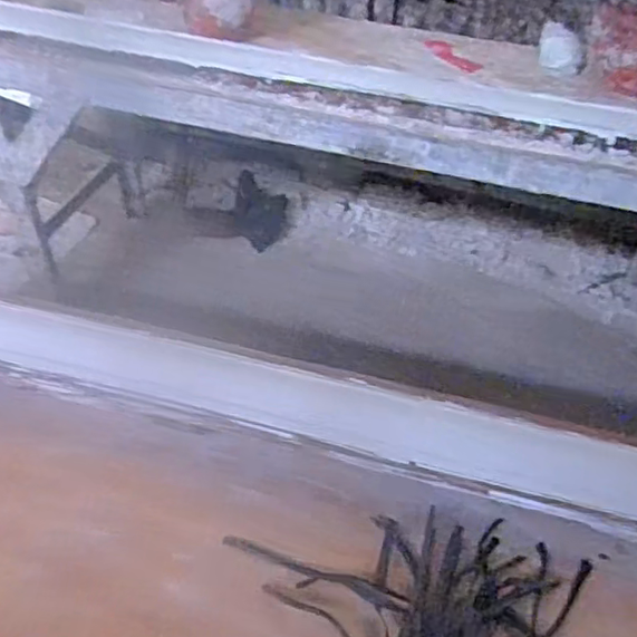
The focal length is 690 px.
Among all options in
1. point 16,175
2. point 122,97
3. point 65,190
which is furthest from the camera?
point 65,190

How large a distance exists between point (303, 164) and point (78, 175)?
84.1 centimetres

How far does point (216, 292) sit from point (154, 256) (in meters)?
0.29

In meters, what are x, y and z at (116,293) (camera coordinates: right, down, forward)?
(-0.810, -0.096, 2.775)

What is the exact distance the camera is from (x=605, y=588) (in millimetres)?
659

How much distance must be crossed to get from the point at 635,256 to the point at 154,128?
5.879ft

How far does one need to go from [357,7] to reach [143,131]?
0.88 m

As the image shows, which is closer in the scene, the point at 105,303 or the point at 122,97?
the point at 122,97

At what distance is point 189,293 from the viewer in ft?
9.10

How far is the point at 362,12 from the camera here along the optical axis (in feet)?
8.12

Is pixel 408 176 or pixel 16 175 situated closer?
pixel 16 175

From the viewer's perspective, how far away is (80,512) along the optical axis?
2.730ft

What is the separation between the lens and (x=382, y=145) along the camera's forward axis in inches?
59.30

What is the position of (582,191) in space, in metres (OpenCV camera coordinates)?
(0.569, -0.272, 1.492)

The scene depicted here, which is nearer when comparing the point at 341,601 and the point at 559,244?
the point at 341,601

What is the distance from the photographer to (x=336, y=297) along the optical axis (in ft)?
9.37

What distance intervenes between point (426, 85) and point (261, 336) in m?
1.54

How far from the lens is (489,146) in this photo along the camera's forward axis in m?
1.45

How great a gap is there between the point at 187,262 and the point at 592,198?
5.638 feet

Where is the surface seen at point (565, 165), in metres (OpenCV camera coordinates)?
(0.515, -0.318, 1.453)

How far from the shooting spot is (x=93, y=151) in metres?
2.55

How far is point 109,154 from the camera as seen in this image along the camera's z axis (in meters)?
2.56

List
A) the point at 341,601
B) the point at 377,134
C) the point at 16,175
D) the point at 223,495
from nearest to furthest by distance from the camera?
the point at 341,601, the point at 223,495, the point at 377,134, the point at 16,175
